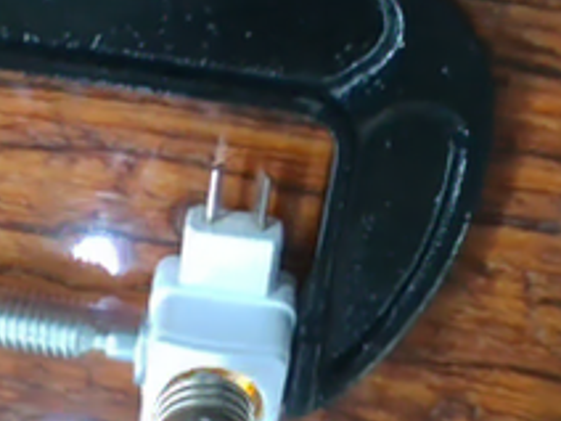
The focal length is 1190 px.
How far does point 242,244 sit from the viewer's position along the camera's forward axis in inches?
13.07

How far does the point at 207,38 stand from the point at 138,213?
0.208 feet

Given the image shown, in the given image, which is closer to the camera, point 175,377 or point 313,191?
point 175,377

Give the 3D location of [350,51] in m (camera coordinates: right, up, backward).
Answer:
(0.018, 0.040, -0.310)

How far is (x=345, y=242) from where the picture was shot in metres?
0.333

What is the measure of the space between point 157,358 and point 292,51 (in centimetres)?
8.9

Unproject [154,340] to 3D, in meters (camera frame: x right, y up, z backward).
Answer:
(-0.034, -0.035, -0.319)

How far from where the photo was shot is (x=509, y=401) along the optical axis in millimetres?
376

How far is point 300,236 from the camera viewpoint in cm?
34.9

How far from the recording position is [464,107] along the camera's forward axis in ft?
1.034

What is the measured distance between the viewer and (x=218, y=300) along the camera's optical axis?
0.335m

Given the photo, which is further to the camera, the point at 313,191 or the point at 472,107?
the point at 313,191

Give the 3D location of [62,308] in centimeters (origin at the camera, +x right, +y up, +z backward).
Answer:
(-6.5, -2.9, -35.2)

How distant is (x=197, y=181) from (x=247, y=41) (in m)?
0.051

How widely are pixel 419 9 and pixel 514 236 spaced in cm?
8.0

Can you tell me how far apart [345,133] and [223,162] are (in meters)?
0.041

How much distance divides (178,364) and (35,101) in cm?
8.4

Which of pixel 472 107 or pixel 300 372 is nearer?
pixel 472 107

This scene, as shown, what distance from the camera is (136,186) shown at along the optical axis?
0.344 metres

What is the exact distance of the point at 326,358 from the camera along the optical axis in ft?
1.142

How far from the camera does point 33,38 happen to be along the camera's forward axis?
1.018 ft
